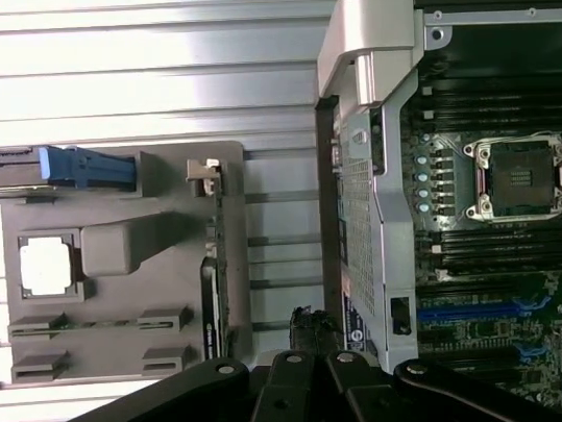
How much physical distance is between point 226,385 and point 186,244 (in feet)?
0.94

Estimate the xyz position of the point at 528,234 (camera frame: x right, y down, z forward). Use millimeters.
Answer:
(222, 22, 359)

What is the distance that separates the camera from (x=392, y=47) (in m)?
0.20

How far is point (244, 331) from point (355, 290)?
12.8cm

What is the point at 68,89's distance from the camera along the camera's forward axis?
1.228 ft

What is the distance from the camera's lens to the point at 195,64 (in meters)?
0.37

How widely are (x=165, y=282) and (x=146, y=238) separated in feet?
0.37

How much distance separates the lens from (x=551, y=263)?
0.36 metres

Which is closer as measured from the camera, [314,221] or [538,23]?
[538,23]

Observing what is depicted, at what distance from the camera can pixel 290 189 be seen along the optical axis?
0.38 metres

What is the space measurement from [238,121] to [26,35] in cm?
20.8

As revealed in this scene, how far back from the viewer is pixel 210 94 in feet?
1.23

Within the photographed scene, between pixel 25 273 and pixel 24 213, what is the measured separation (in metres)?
0.05

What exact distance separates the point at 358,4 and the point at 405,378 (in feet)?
0.59

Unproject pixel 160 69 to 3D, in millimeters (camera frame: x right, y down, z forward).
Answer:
(-110, -129, 373)

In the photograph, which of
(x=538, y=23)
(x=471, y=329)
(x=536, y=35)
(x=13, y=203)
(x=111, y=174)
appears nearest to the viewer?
(x=538, y=23)

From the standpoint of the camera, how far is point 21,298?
1.194 feet

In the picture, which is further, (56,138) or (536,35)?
(56,138)

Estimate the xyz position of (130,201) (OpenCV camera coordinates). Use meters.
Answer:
(-0.135, -0.009, 0.372)

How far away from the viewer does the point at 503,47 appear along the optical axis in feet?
0.83

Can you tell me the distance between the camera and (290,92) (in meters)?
0.37

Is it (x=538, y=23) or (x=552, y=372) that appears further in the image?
(x=552, y=372)

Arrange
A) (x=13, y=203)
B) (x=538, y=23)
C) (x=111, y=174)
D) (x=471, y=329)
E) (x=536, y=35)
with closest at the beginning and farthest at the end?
(x=538, y=23) < (x=536, y=35) < (x=111, y=174) < (x=13, y=203) < (x=471, y=329)
